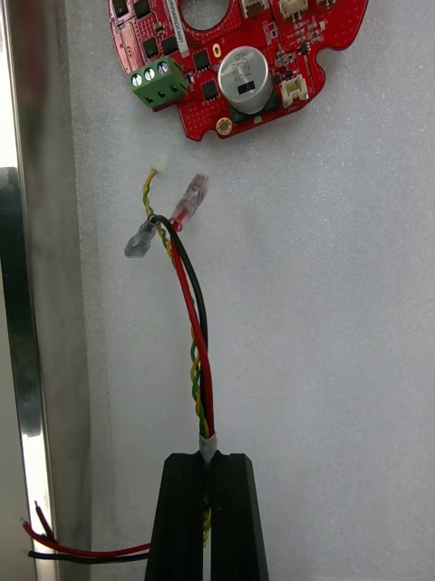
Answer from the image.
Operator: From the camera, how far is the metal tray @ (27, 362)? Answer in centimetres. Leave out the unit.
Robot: 13.1
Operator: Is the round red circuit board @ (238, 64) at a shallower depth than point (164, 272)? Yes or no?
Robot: Yes
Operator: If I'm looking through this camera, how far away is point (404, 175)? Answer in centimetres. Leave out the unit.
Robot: 13.2
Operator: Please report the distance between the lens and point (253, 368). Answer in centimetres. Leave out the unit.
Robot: 14.9
